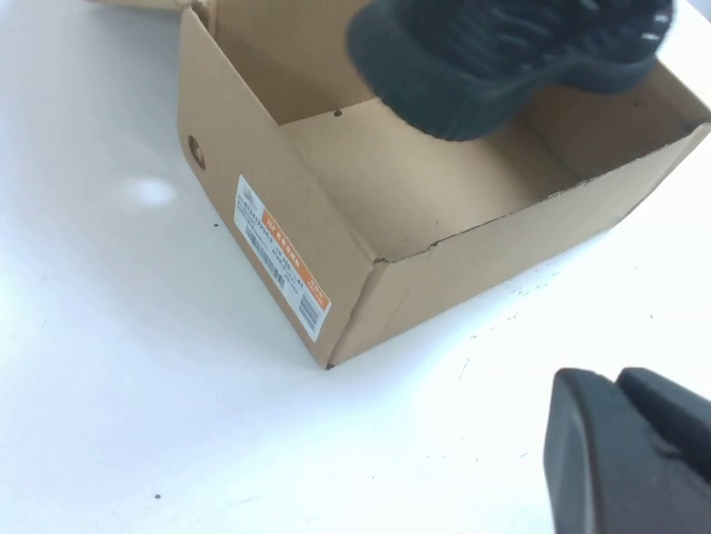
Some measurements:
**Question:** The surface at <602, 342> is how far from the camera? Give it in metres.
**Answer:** Roughly 0.511 m from the viewpoint.

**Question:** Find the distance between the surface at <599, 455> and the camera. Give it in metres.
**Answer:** Estimated at 0.082 m.

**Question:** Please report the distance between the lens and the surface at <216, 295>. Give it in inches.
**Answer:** Depth: 18.0 in.

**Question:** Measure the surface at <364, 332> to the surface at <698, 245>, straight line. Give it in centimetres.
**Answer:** Looks like 34.9 cm.

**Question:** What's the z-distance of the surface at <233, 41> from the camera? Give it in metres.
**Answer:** That's 0.459 m.

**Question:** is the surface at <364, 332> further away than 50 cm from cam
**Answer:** no

